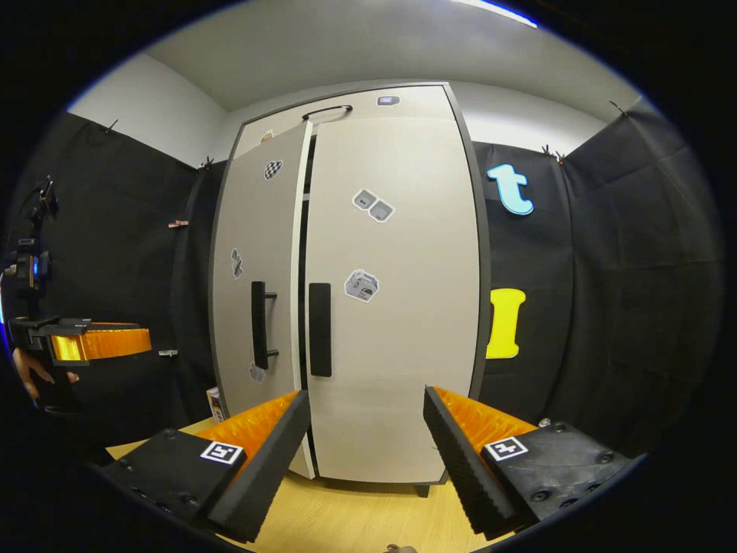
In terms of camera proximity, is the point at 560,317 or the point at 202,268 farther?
the point at 202,268

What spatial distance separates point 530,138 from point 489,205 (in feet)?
2.215

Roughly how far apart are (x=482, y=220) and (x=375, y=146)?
24.1 cm

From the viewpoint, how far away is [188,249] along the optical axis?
1097 mm

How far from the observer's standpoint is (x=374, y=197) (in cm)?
37.7

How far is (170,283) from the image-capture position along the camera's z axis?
3.346 feet

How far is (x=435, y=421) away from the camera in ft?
0.355

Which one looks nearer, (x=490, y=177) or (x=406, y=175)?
(x=406, y=175)

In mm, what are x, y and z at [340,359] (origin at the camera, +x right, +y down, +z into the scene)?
(-43, 145, 359)

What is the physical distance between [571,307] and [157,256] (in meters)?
2.074

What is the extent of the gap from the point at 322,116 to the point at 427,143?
275 mm

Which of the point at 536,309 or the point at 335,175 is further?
the point at 536,309

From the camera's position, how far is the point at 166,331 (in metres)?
0.952

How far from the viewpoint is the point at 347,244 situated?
374 mm

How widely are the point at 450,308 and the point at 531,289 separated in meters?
0.822

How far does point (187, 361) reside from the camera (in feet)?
3.331

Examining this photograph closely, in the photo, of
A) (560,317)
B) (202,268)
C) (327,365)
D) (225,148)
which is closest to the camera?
(327,365)

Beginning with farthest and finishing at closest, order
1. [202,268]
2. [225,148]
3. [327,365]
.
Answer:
1. [225,148]
2. [202,268]
3. [327,365]

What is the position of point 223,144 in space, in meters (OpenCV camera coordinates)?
(-1.111, -1.178, 1.380)

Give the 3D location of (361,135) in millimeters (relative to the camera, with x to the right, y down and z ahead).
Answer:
(-12, -307, 398)

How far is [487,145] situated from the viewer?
3.218 feet

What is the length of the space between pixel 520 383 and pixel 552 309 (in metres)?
0.415

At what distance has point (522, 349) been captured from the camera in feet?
2.944
